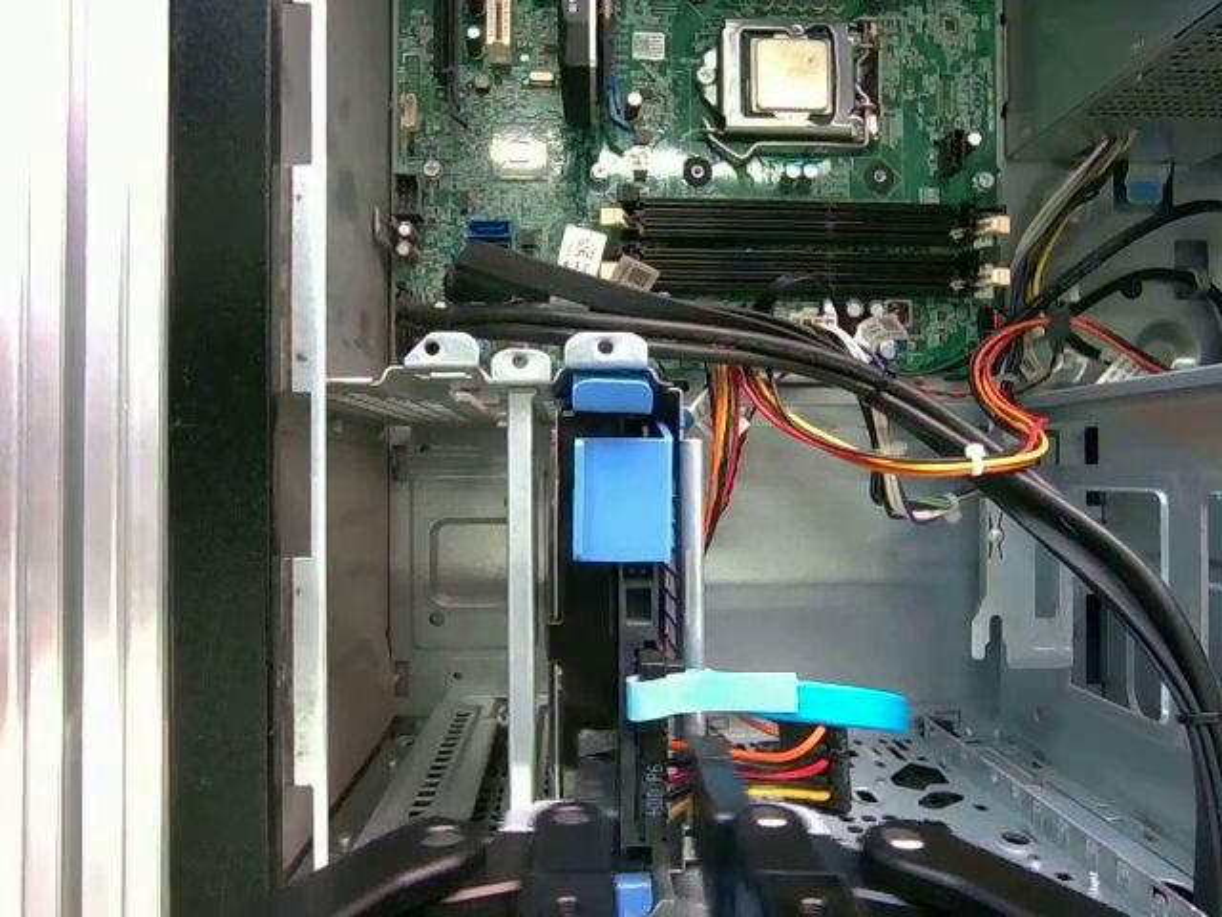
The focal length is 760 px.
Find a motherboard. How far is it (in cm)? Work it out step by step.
Position in the image: (745, 148)
Edges: (394, 186), (993, 186)
Size in the image = 993 - 394 = 599 px
Actual size ≈ 24.0 cm
Depth = focal length × actual size / size in the image = 760 × 24.0 / 599 = 30.5 cm
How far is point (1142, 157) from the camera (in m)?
0.312
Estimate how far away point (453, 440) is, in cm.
30.7
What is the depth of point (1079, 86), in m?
0.272
